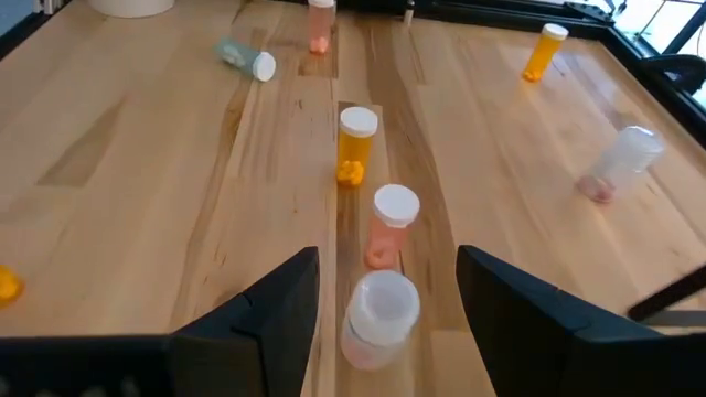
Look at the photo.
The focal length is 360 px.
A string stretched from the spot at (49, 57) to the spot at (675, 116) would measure 26.8 in.
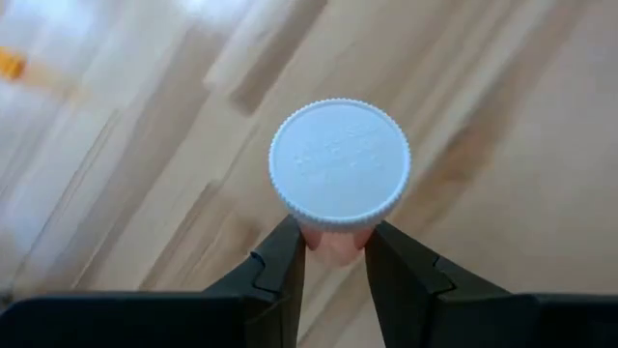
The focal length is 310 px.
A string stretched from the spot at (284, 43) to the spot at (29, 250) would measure 9.2 in.
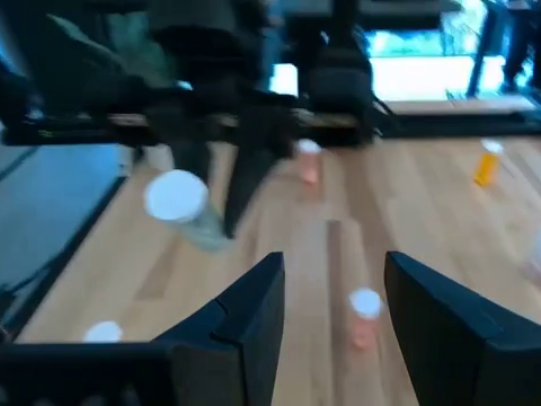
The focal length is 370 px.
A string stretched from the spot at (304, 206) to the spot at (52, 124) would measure 20.8 in.
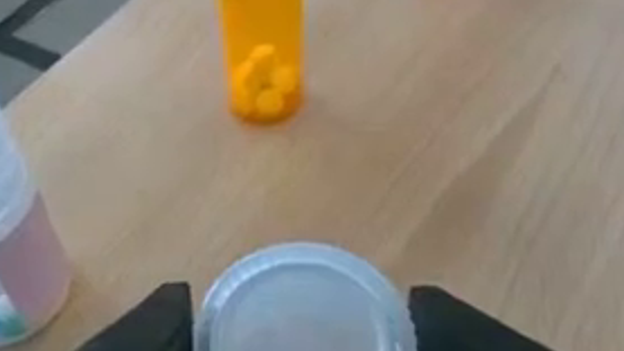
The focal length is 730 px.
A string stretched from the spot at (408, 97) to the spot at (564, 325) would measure 3.3 in.
